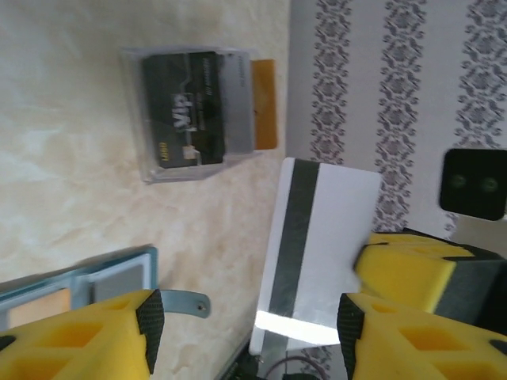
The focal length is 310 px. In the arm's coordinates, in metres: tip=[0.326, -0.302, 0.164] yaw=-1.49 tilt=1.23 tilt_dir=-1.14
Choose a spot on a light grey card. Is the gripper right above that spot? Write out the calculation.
Light grey card: at (318, 237)
Spot straight below the gripper: left of the picture
Error right in the picture ≈ 0.055 m
Error up in the picture ≈ 0.009 m
Picture right, in the arm's axes = (cos(yaw), sin(yaw)) = (cos(-1.49), sin(-1.49)) = (0.081, -0.997)
Picture up, in the arm's axes = (-sin(yaw), cos(yaw)) = (0.997, 0.081)
Move = error right · picture right + error up · picture up = 0.055 · (0.081, -0.997) + 0.009 · (0.997, 0.081) = (0.013, -0.054) m
Target = tip + move = (0.326, -0.302) + (0.013, -0.054) = (0.339, -0.356) m
Length of the move = √(0.013² + (-0.054)²) = 0.056 m
Lined up (within 0.02 m)? 0.056 ≥ 0.02, so no
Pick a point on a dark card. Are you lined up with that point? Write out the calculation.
Dark card: at (186, 106)
Spot straight below the gripper: left of the picture
Error right in the picture ≈ 0.136 m
Error up in the picture ≈ 0.083 m
Picture right, in the arm's axes = (cos(yaw), sin(yaw)) = (cos(-1.49), sin(-1.49)) = (0.081, -0.997)
Picture up, in the arm's axes = (-sin(yaw), cos(yaw)) = (0.997, 0.081)
Move = error right · picture right + error up · picture up = 0.136 · (0.081, -0.997) + 0.083 · (0.997, 0.081) = (0.094, -0.129) m
Target = tip + move = (0.326, -0.302) + (0.094, -0.129) = (0.420, -0.431) m
Length of the move = √(0.094² + (-0.129)²) = 0.160 m
Lined up (within 0.02 m)? 0.160 ≥ 0.02, so no
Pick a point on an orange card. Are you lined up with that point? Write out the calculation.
Orange card: at (265, 104)
Spot straight below the gripper: left of the picture
Error right in the picture ≈ 0.211 m
Error up in the picture ≈ 0.094 m
Picture right, in the arm's axes = (cos(yaw), sin(yaw)) = (cos(-1.49), sin(-1.49)) = (0.081, -0.997)
Picture up, in the arm's axes = (-sin(yaw), cos(yaw)) = (0.997, 0.081)
Move = error right · picture right + error up · picture up = 0.211 · (0.081, -0.997) + 0.094 · (0.997, 0.081) = (0.111, -0.203) m
Target = tip + move = (0.326, -0.302) + (0.111, -0.203) = (0.437, -0.505) m
Length of the move = √(0.111² + (-0.203)²) = 0.231 m
Lined up (within 0.02 m)? 0.231 ≥ 0.02, so no
